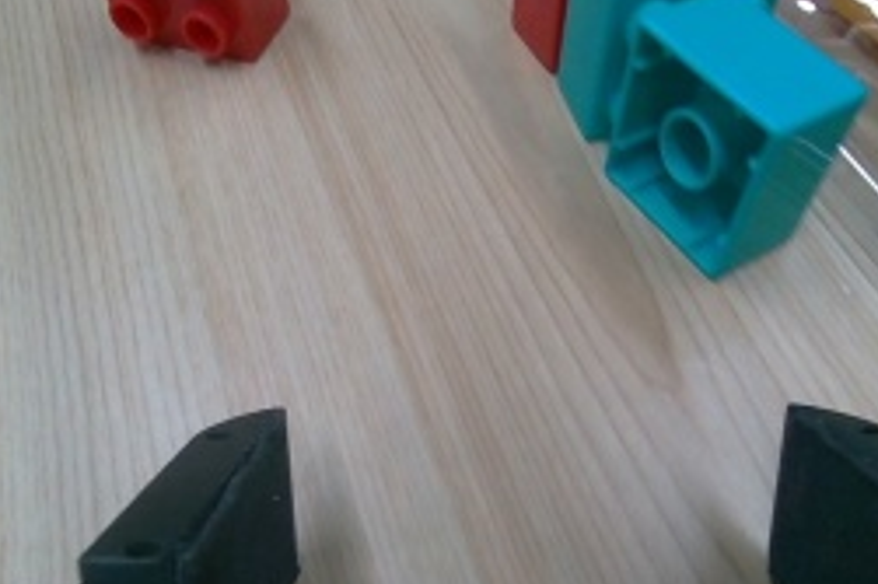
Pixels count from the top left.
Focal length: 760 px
1. What's the camera depth reading for the blue brick at pixel [736, 106]? Round it. Tell me briefly.
About 4 inches from the camera.
2. is the blue brick at pixel [736, 106] over 0.6 inches wide
Write 1 for yes and 0 for no.
1
